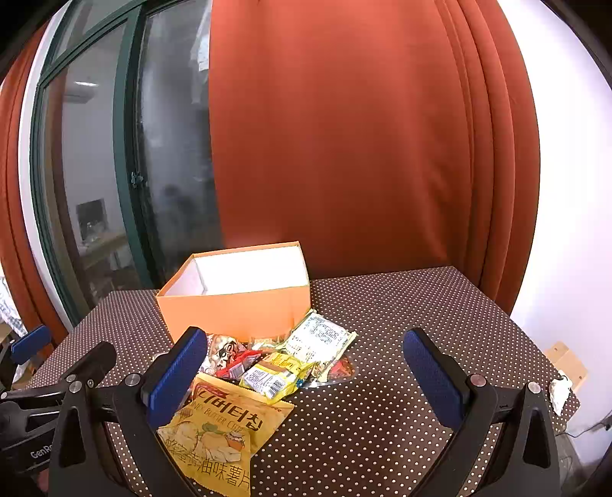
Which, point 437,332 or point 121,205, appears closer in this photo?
point 437,332

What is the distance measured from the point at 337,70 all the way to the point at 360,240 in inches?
18.15

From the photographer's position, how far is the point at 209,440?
7.77 inches

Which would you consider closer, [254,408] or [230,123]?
[254,408]

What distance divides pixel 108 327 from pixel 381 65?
3.363 feet

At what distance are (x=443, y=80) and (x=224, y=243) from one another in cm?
77.8

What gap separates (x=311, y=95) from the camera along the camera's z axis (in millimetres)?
465

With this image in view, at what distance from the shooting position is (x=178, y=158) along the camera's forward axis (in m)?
0.71

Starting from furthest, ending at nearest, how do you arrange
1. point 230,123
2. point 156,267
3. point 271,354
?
point 156,267, point 230,123, point 271,354

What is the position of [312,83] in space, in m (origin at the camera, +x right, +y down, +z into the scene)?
(0.021, -0.427, 0.450)

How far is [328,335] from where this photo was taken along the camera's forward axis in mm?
363

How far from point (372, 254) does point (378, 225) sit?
0.290 feet

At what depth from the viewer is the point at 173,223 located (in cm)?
81.6

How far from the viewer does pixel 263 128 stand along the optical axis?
0.50 m

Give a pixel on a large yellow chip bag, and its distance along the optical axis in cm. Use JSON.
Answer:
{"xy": [225, 428], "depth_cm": 21.6}

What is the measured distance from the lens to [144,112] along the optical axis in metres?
0.61

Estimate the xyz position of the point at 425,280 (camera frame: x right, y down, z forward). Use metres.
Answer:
(0.367, 0.055, 0.643)

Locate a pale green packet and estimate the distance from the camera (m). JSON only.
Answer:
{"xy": [319, 336], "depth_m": 0.363}

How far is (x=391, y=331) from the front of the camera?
455mm
